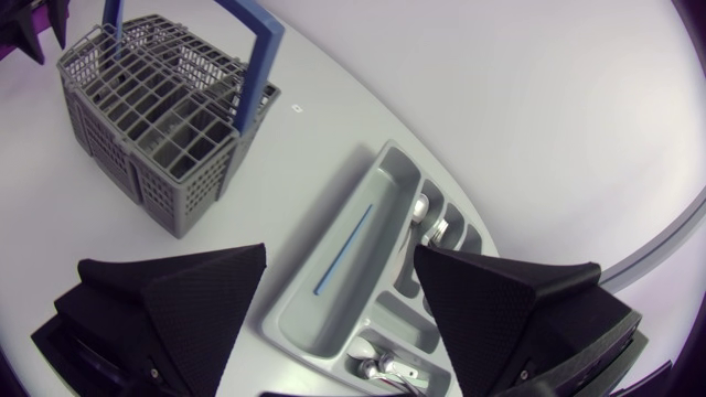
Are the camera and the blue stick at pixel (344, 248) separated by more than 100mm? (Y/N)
Y
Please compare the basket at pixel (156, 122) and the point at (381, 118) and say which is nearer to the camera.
The basket at pixel (156, 122) is the nearer one.
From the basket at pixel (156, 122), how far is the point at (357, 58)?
Around 567mm, point to point.
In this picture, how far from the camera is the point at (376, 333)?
243mm.
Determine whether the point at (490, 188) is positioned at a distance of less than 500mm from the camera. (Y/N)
N
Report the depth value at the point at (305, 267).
It's 237mm away.
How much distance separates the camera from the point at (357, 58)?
Roughly 596mm.
